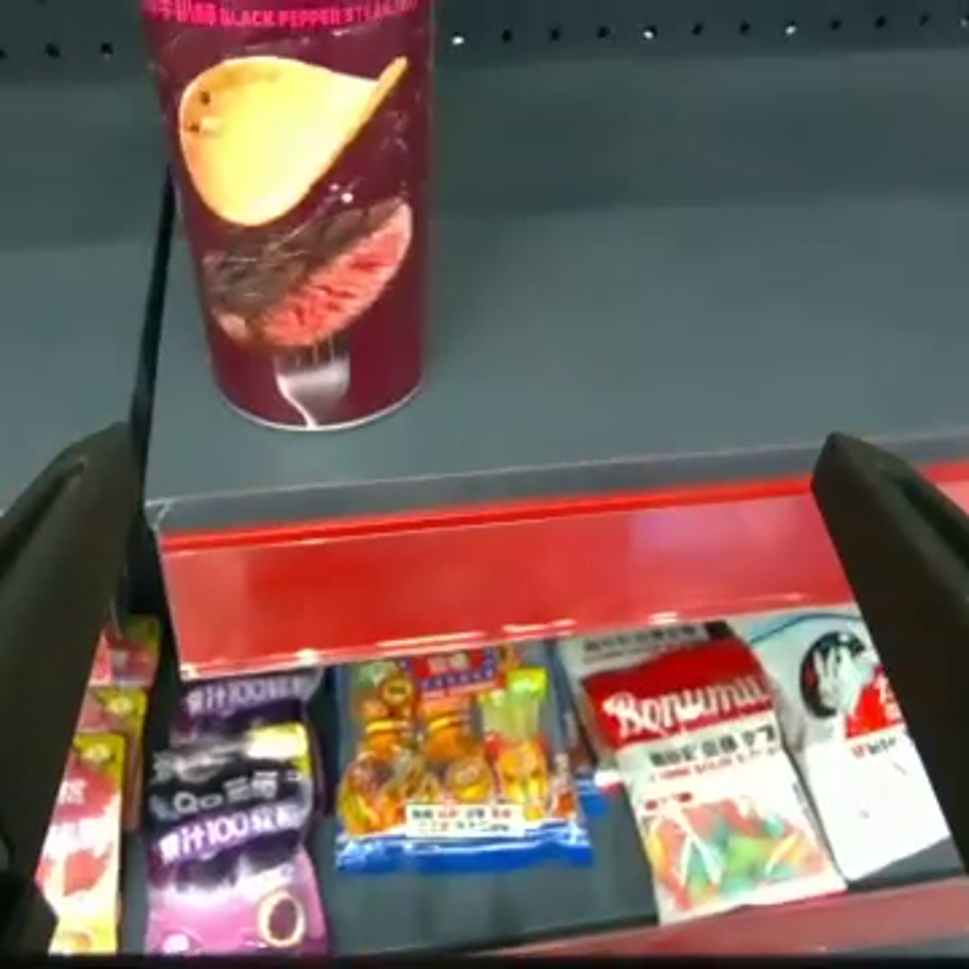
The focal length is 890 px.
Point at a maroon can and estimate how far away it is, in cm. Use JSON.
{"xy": [289, 219], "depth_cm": 20.5}
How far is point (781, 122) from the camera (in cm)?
40.5
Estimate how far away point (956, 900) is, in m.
0.59
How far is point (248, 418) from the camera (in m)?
0.25
